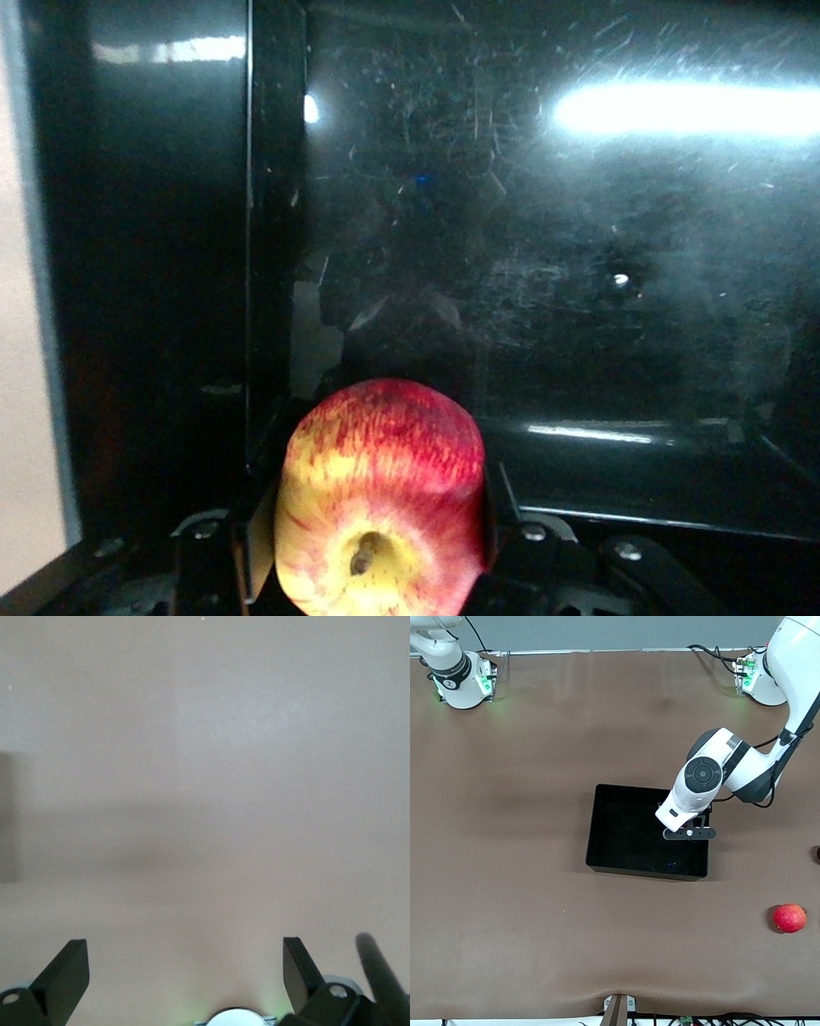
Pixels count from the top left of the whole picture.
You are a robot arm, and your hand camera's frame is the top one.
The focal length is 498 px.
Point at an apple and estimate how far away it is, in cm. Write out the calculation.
Location: (380, 494)
Opposite edges: (277, 497), (484, 497)
Span in pixels = 484 - 277 = 207 px
Real span: about 5.7 cm
Depth = focal length * real span / span in pixels = 498 * 5.7 / 207 = 13.7 cm
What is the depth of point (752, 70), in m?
0.171
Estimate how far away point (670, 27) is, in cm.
16.9
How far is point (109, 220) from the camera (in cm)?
11.3
